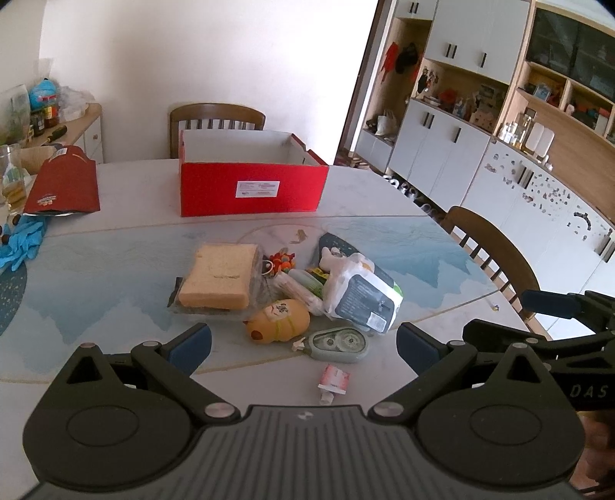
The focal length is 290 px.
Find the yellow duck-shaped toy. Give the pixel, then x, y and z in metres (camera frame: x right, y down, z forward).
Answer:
[279, 319], at (-0.027, 0.070, 0.313)

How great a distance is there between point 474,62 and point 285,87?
1.721m

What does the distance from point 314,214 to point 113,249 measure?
39.3 cm

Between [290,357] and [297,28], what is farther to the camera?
[297,28]

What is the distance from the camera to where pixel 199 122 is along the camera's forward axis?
3.878ft

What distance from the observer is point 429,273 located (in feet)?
1.719

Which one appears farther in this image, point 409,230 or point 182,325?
point 409,230

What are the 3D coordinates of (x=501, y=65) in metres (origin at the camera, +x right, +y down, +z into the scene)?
(1.525, -1.472, 1.448)

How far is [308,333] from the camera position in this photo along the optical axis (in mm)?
354

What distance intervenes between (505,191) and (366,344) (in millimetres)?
2057

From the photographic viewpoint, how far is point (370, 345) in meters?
0.364

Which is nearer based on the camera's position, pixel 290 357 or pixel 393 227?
pixel 290 357

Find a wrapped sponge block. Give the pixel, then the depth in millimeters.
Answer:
(219, 277), 319 millimeters

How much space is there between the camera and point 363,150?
3140 millimetres

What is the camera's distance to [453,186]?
2158 mm

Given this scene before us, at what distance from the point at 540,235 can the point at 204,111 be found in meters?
2.197

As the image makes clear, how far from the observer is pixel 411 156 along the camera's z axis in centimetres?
252.2

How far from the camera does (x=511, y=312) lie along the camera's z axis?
0.484 m

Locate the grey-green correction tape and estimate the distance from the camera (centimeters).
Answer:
[338, 344], 33.9 centimeters

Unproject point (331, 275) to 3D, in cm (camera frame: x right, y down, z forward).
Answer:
(3.4, 2.4, 36.3)
